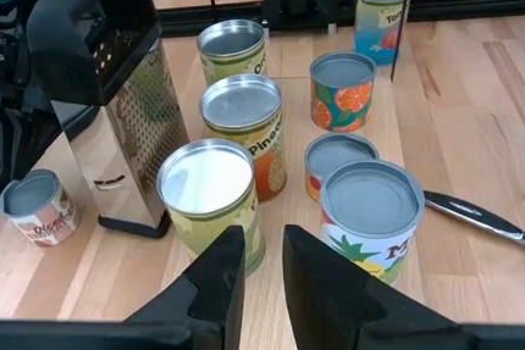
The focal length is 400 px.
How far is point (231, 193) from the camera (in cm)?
26.1
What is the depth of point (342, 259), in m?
0.083
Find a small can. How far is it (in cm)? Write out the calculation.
Position in the image: (341, 70)
Endpoints: (311, 92), (371, 92)
Span in pixels = 371 - 311 = 60 px
Physical span ≈ 5.7 cm
Depth = focal length * physical span / span in pixels = 400 * 5.7 / 60 = 38.0 cm
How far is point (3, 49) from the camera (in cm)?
36.0
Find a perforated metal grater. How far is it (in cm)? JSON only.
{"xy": [83, 57], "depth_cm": 27.1}
